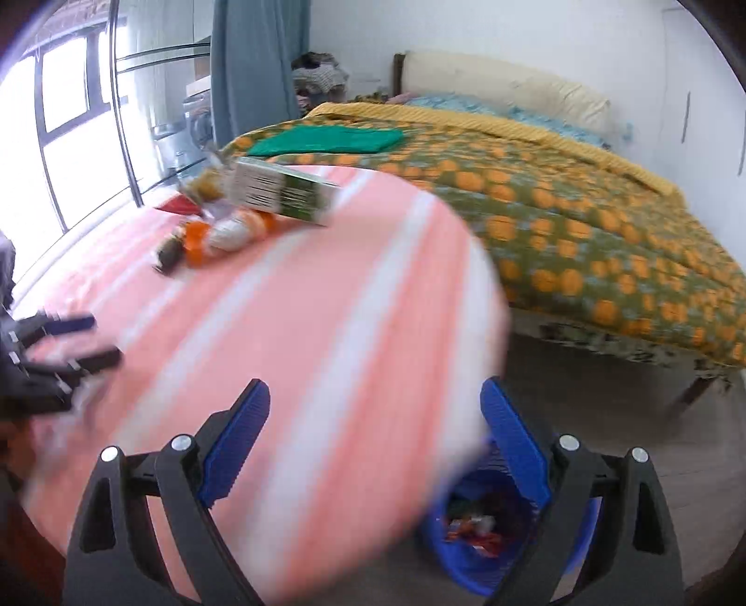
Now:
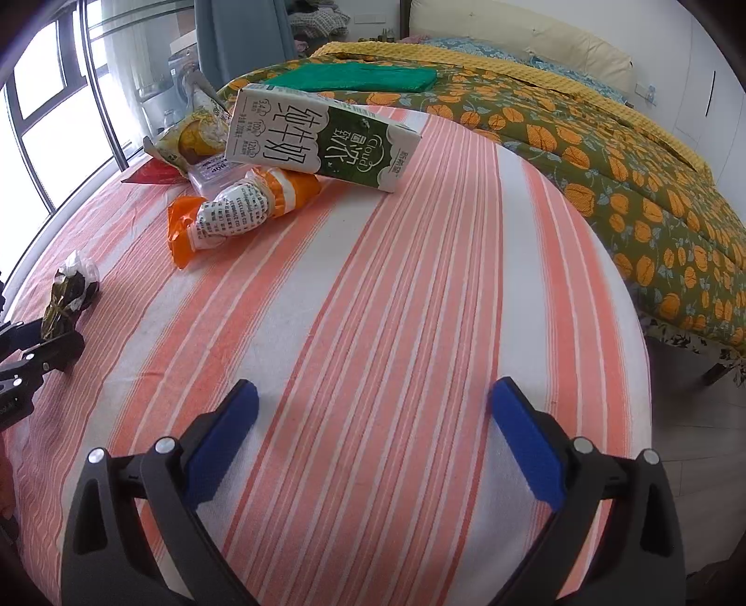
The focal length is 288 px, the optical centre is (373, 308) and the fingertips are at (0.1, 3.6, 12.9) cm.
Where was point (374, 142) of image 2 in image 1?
[311, 194]
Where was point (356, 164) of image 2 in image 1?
[301, 207]
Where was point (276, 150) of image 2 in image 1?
[254, 199]
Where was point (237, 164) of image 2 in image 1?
[233, 206]
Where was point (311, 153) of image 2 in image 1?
[274, 201]
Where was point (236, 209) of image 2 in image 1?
[231, 234]
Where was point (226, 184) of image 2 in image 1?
[225, 218]
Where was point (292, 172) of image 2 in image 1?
[263, 212]
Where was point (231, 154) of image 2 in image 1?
[230, 199]
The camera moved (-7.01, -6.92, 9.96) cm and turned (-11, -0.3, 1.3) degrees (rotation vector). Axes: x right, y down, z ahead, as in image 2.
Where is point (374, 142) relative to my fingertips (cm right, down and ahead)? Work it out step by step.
In image 1: (311, 194)
Lens distortion: too large to triangulate
Depth ≈ 15.6 cm
Right of the camera ≈ 0.1 cm
Down from the camera ≈ -10.2 cm
Offset = (right, down, depth) - fingertips = (0.1, -10.2, 15.6) - (0.1, 3.6, 12.9) = (0.0, -13.8, 2.7) cm
Between the fingers? no
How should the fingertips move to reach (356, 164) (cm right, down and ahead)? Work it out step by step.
In image 1: (301, 207)
Lens distortion: too large to triangulate
Depth ≈ 16.5 cm
Right of the camera ≈ -1.1 cm
Down from the camera ≈ -9.1 cm
Offset = (right, down, depth) - fingertips = (-1.1, -9.1, 16.5) - (0.1, 3.6, 12.9) = (-1.2, -12.7, 3.6) cm
Between the fingers? no
